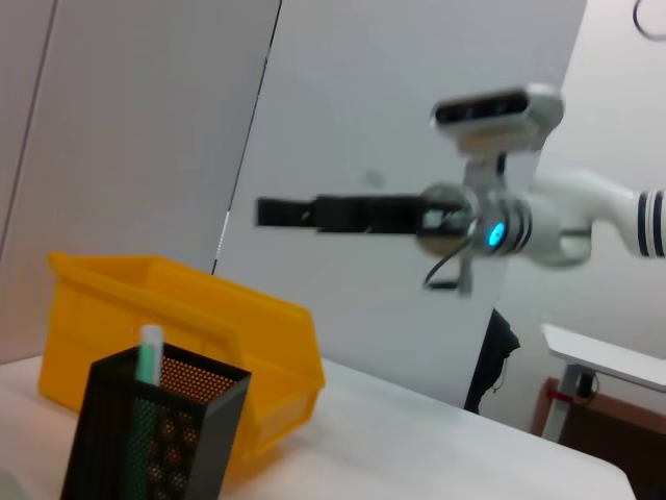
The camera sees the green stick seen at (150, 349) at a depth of 38.2 cm.
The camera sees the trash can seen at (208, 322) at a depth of 46.5 cm.
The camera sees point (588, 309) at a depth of 251.8 cm.
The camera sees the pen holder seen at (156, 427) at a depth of 34.2 cm.
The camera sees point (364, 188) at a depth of 88.5 cm.
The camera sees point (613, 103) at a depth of 250.9 cm.
